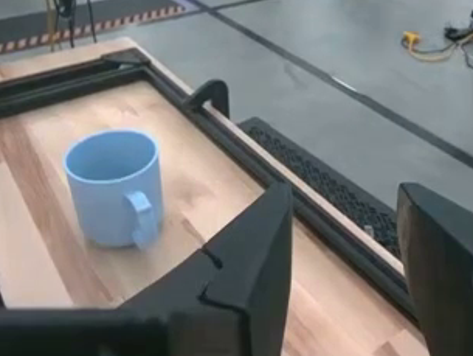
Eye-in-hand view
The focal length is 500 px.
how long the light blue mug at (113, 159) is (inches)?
Looks like 4.5 inches.
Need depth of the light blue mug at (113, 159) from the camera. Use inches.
Estimated at 20.0 inches.
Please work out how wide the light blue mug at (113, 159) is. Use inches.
Close to 3.1 inches.
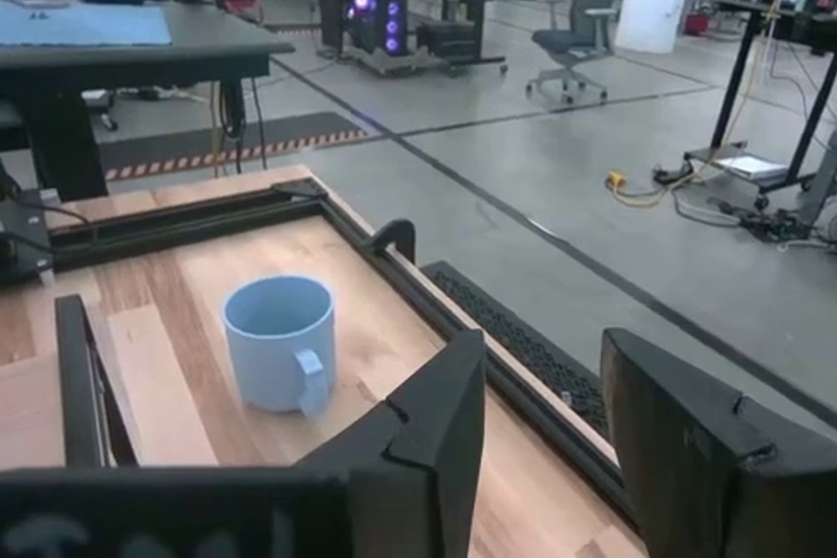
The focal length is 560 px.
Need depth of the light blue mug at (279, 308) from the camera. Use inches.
Estimated at 19.0 inches.
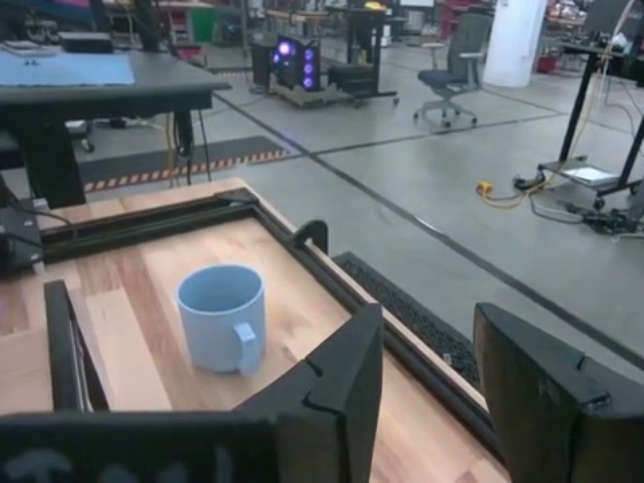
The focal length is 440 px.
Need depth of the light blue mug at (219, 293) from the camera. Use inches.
Estimated at 18.9 inches.
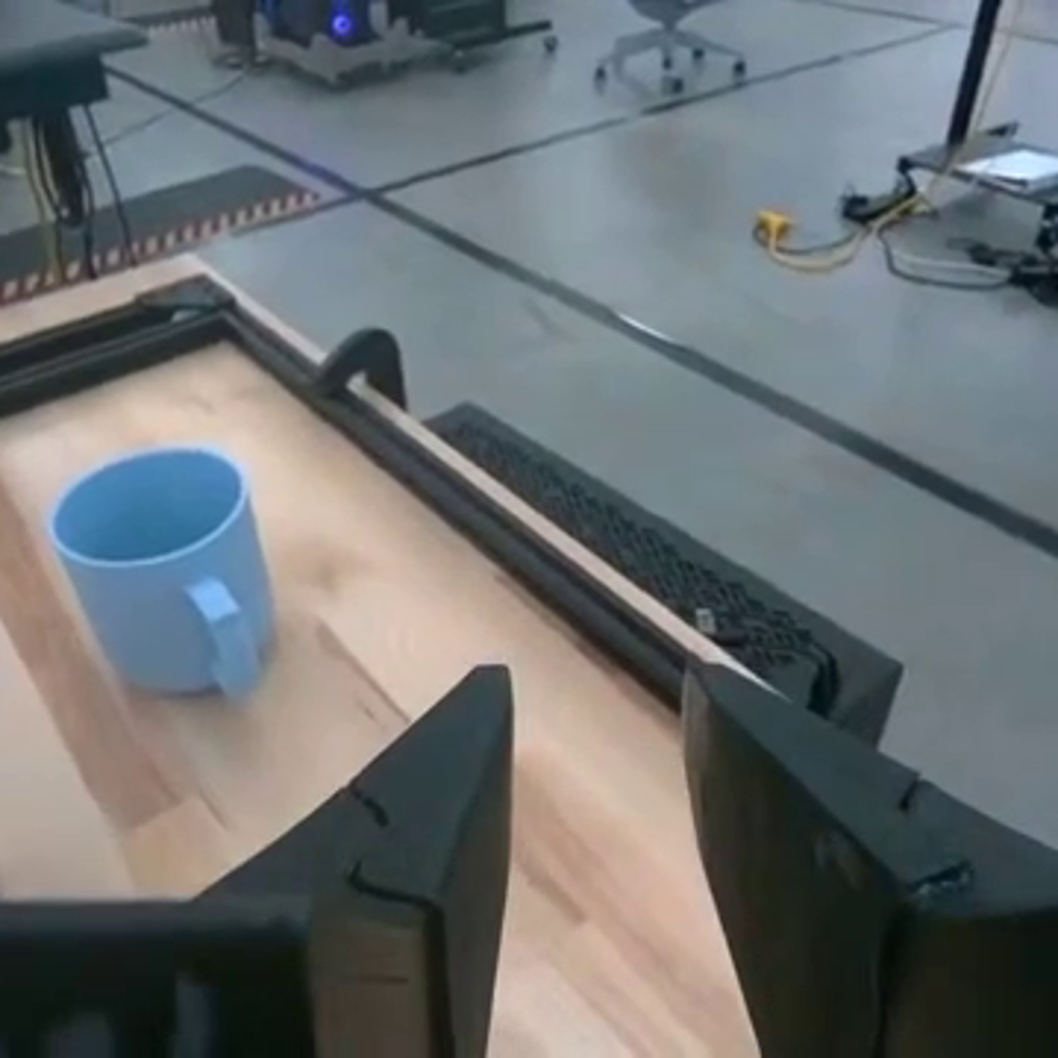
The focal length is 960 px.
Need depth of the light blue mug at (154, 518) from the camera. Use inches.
Estimated at 17.9 inches.
